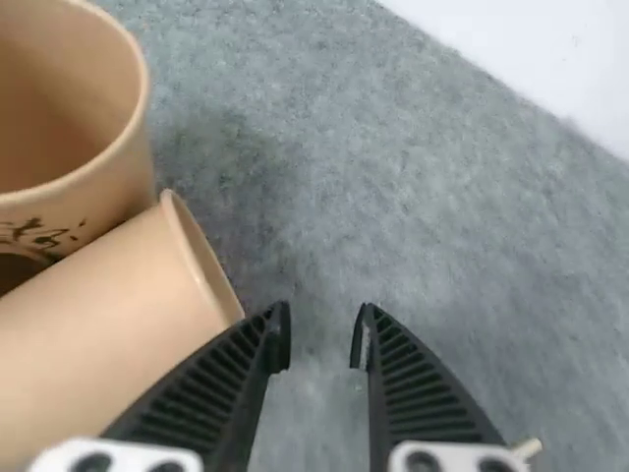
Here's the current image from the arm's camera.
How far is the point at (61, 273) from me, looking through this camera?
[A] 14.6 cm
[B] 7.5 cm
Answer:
[A]
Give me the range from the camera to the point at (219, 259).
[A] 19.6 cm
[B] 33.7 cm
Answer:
[A]
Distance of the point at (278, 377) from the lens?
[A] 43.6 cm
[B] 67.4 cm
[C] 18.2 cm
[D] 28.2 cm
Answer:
[C]
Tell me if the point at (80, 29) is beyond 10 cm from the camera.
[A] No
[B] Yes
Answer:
[B]
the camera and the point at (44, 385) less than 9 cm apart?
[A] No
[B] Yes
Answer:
[A]
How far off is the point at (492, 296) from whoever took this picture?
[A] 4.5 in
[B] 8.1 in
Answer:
[B]
